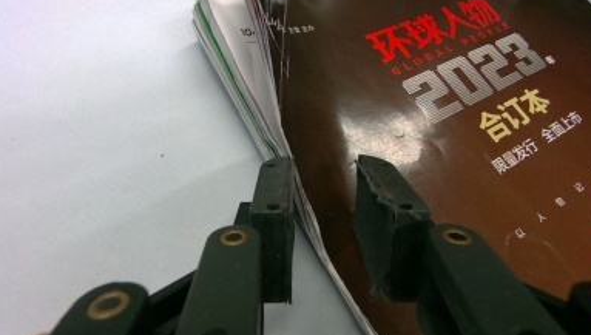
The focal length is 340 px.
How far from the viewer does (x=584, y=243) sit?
0.109 metres

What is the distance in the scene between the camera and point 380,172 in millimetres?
90

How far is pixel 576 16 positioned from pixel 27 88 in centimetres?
26.2

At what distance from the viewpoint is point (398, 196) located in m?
0.076

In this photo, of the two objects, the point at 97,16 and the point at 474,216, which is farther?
the point at 97,16

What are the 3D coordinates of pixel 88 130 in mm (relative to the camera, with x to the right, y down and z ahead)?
(-72, -13, 116)

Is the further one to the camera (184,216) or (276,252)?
(184,216)

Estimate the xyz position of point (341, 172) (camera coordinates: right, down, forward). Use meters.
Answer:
(0.014, 0.001, 0.104)

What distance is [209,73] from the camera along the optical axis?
5.26 inches

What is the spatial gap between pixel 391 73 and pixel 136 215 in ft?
0.345

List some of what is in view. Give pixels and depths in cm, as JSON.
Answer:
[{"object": "cover", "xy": [434, 74], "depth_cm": 13.6}]

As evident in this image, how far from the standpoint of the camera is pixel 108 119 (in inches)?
4.68

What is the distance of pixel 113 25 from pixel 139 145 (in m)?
0.058

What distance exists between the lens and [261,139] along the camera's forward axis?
0.360ft

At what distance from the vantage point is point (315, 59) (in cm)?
12.6

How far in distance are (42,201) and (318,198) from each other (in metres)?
0.086

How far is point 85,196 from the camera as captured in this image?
0.351 ft
